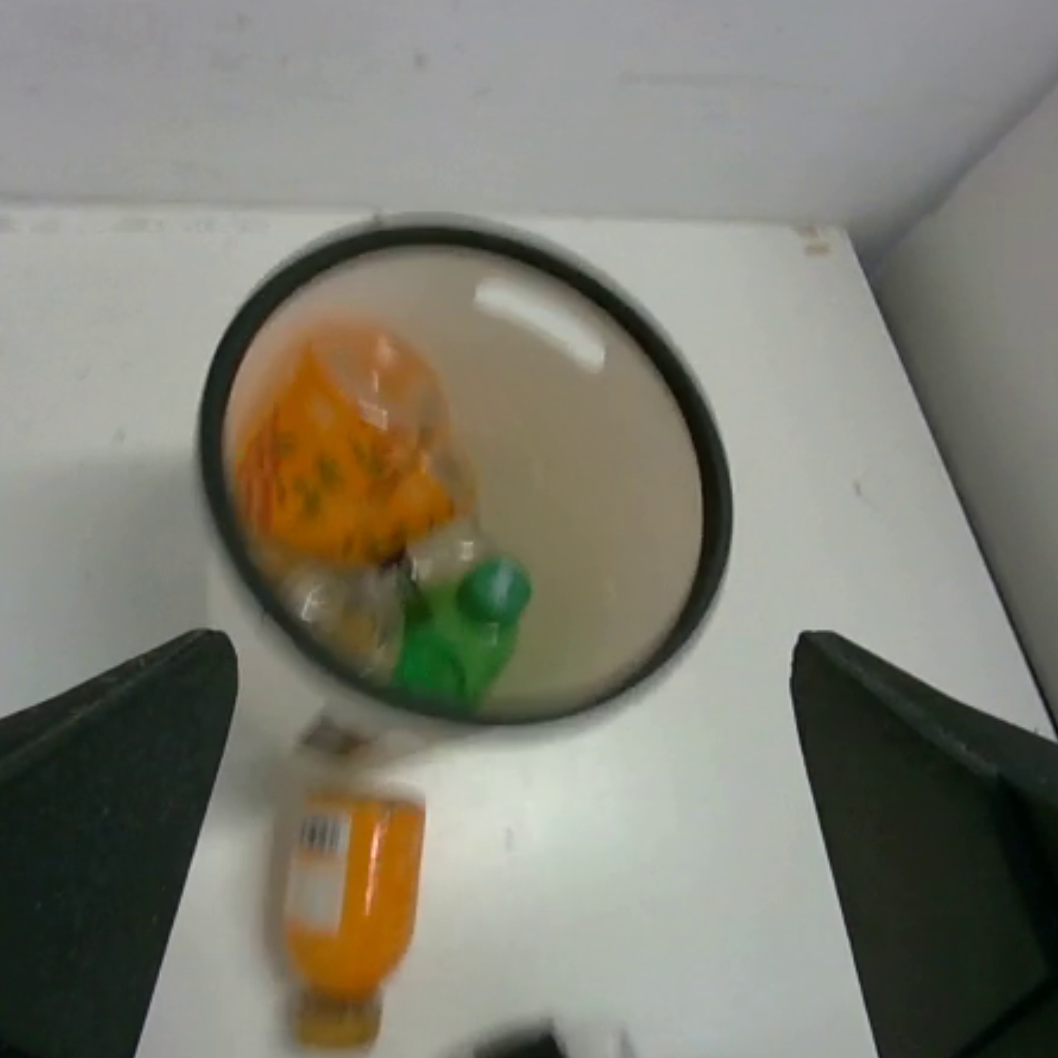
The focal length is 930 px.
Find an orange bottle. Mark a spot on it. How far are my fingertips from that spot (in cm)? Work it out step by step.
Where the fingertips would meet: pixel (509, 650), depth: about 14.9 cm
Orange bottle: pixel (353, 873), depth: about 42.6 cm
Forward = object depth - fingertip depth = 42.6 - 14.9 = 27.7 cm
Right of the fingertips: about -8.3 cm
Down from the fingertips: about 13.3 cm
Total distance = sqrt(forward^2 + right^2 + down^2) = sqrt(27.7^2 + (-8.3)^2 + 13.3^2) = 31.8 cm
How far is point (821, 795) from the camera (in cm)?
13.5
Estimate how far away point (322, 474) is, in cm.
36.3
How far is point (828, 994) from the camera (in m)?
0.573
